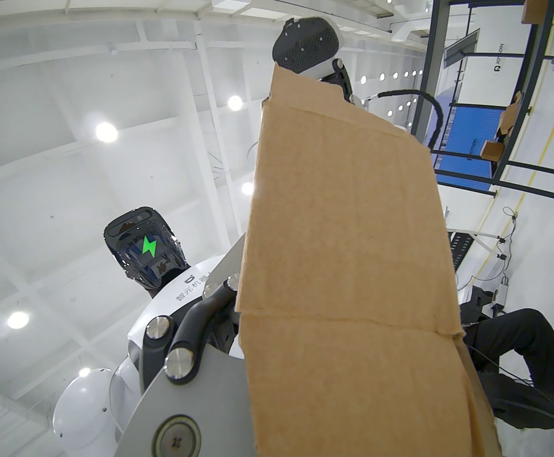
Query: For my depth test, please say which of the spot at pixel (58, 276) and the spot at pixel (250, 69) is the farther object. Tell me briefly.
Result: The spot at pixel (250, 69) lies farther out.
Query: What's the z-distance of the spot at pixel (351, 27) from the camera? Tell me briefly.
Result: The spot at pixel (351, 27) sits about 3.52 metres away.
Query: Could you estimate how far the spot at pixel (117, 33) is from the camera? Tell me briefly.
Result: 2.17 metres from the camera.
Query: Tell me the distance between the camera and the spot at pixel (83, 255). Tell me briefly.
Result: Around 2.60 metres.
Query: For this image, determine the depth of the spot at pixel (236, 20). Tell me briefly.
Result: 2.67 metres from the camera.
